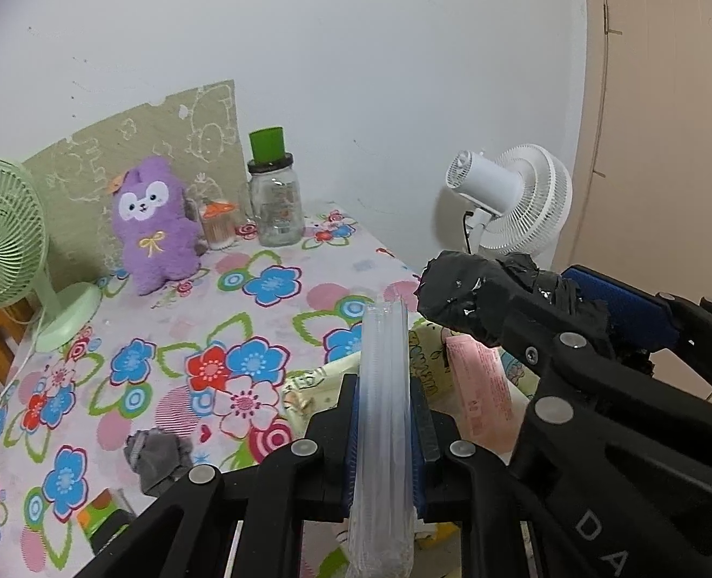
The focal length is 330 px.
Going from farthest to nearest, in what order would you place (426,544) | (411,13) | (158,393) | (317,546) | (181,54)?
1. (411,13)
2. (181,54)
3. (158,393)
4. (317,546)
5. (426,544)

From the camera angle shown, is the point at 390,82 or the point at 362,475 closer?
the point at 362,475

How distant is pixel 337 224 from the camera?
57.9cm

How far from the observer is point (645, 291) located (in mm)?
765

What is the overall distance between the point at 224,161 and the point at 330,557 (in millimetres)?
604

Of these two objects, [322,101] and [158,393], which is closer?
[158,393]

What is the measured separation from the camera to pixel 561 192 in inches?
22.09

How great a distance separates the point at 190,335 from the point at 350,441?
14.05 inches

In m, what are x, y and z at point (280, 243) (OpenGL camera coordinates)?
(-0.122, 0.073, -0.526)

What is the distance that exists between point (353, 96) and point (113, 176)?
47.8 centimetres

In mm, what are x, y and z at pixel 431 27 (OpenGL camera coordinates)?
(152, 571, -542)

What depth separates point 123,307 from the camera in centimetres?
43.4

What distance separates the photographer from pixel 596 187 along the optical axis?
859 millimetres

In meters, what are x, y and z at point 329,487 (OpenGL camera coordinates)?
(-0.007, -0.045, -0.066)

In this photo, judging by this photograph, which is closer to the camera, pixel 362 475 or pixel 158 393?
pixel 362 475

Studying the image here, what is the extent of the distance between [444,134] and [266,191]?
47.2cm

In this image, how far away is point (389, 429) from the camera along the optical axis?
93 millimetres

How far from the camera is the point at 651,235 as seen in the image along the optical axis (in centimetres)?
70.0

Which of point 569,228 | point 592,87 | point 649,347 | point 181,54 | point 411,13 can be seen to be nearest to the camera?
point 649,347

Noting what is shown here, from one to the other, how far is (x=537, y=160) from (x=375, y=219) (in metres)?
0.397

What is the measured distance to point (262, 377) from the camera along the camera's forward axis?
318mm

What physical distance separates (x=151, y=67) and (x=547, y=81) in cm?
99.9

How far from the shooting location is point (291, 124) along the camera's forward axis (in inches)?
22.24
